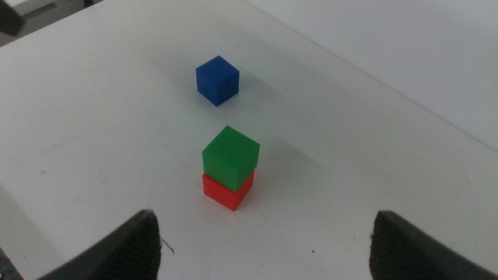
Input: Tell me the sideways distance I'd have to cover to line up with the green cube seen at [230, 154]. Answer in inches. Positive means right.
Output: -1.1
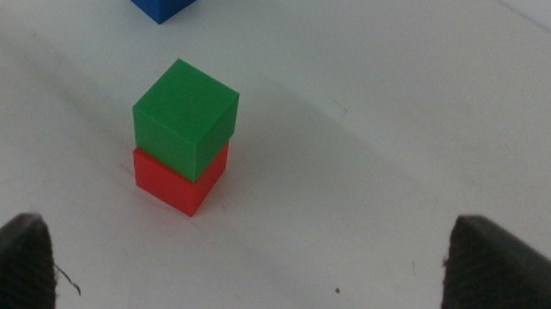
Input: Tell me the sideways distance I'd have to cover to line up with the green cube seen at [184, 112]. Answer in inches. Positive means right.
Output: -1.1
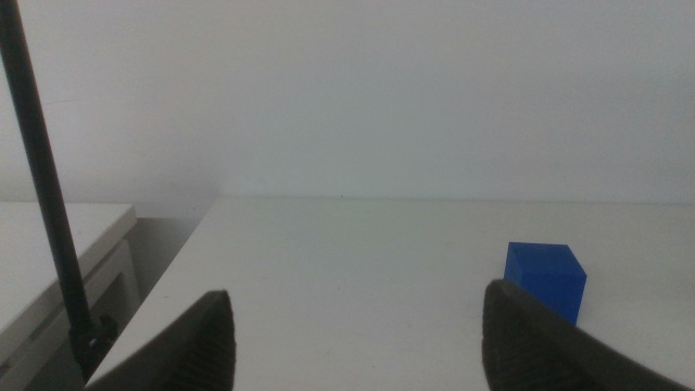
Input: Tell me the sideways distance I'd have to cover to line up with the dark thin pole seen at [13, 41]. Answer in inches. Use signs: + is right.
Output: -10.6
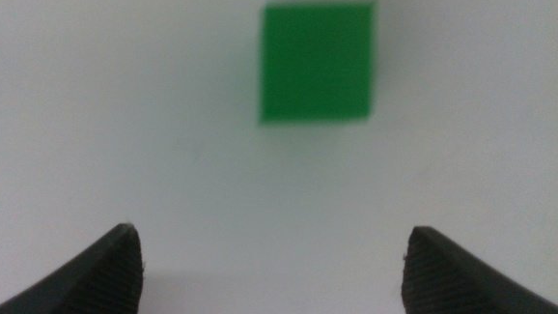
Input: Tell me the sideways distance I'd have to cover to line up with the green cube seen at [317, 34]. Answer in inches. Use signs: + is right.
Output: +0.9
